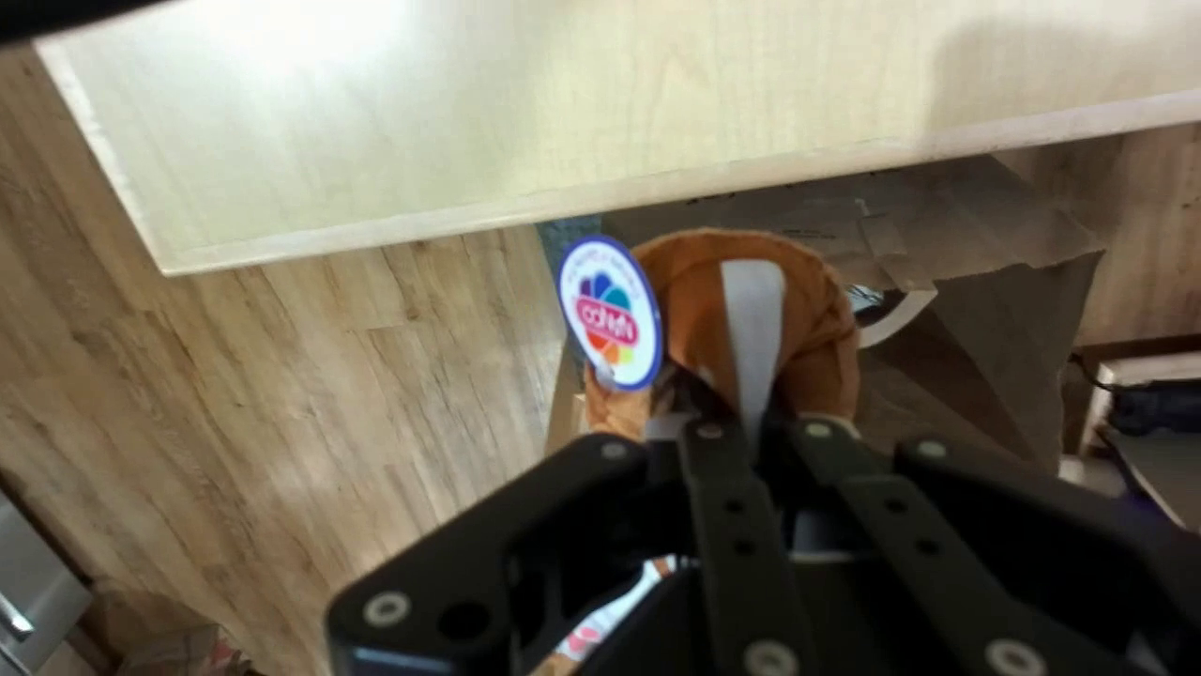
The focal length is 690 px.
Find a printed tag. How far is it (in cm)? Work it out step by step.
Pixel: (606, 299)
Edge pixels: (577, 241), (648, 384)
Apparent span = √((648 - 577)² + (384 - 241)²) = 160 px
True span ≈ 3.5 cm
Distance = focal length · true span / apparent span = 690 · 3.5 / 160 = 15.1 cm
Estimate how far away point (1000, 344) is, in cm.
51.7
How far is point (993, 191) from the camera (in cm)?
45.1
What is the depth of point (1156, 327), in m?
1.294
